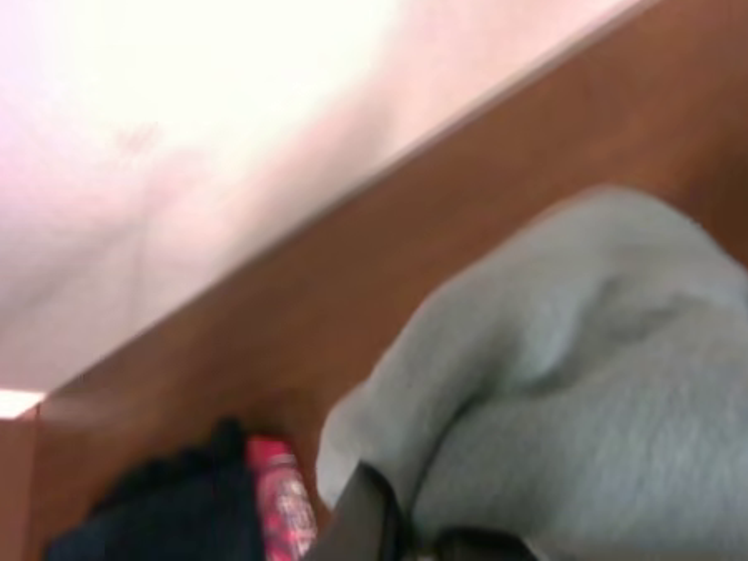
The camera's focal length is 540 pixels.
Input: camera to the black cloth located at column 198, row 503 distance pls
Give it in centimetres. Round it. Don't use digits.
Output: Forty centimetres.
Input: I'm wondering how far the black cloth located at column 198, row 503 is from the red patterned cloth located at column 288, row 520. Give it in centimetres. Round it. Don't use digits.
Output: Seven centimetres.
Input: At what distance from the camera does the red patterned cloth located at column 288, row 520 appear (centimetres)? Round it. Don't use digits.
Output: Forty centimetres.
